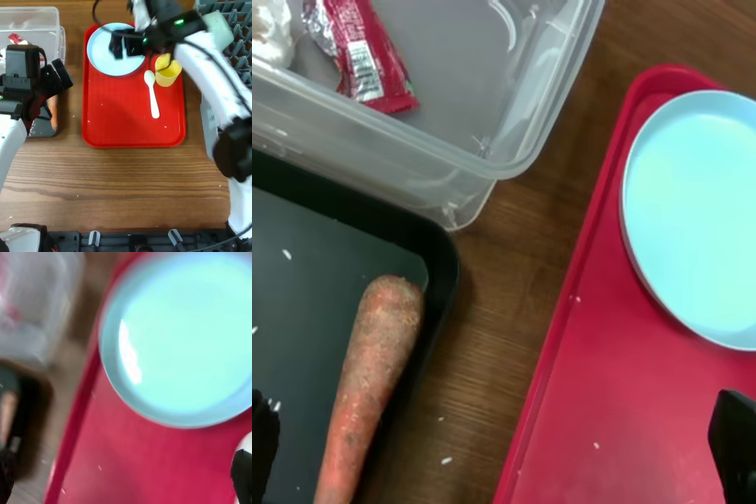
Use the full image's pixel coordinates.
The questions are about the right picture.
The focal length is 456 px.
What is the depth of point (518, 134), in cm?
20.9
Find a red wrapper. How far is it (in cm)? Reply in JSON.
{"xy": [360, 56], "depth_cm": 26.8}
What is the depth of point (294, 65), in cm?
27.4
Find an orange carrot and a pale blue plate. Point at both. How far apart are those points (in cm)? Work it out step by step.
Orange carrot: at (367, 371), depth: about 22.6 cm
Pale blue plate: at (733, 217), depth: about 34.0 cm
Difference across the image: about 25.8 cm
Depth difference = 34.0 - 22.6 = 11.4 cm
Straight-line distance = sqrt(difference across the image^2 + depth difference^2) = sqrt(25.8^2 + 11.4^2) = 28.2 cm
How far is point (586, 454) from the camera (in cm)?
27.5
